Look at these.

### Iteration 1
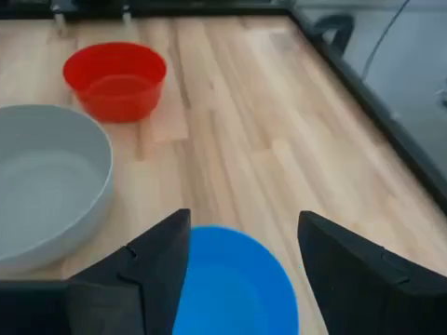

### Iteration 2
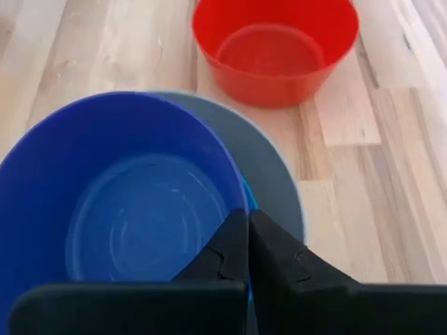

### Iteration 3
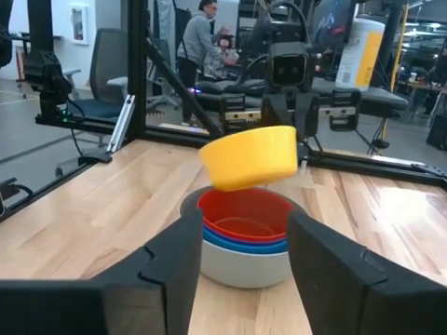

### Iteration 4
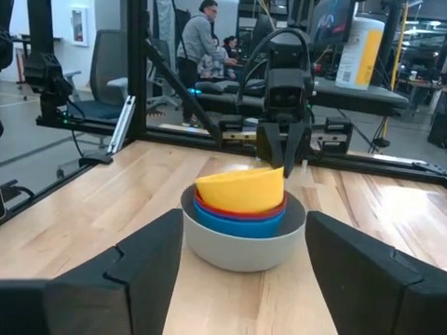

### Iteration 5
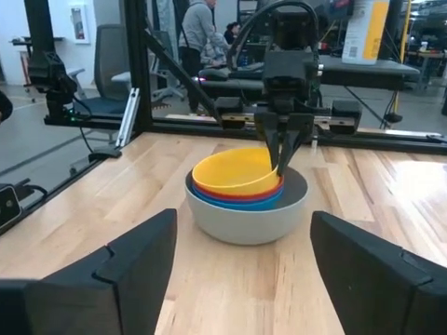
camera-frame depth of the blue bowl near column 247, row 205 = 33.3 cm
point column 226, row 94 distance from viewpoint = 113.0 cm
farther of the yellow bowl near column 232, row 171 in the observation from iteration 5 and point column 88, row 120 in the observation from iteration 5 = point column 88, row 120 in the observation from iteration 5
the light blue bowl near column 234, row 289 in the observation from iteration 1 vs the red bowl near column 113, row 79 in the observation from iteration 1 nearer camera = the light blue bowl
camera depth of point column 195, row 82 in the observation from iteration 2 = 25.4 cm
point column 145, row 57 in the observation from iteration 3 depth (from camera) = 70.4 cm
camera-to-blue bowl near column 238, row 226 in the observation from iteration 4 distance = 32.4 cm
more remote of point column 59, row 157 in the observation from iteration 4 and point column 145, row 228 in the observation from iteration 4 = point column 59, row 157 in the observation from iteration 4
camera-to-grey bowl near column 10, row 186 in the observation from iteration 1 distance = 28.6 cm
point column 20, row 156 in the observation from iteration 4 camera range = 258.6 cm
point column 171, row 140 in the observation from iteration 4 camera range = 75.3 cm
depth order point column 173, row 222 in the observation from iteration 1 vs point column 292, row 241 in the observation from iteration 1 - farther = point column 292, row 241 in the observation from iteration 1
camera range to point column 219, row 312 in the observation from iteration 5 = 27.3 cm
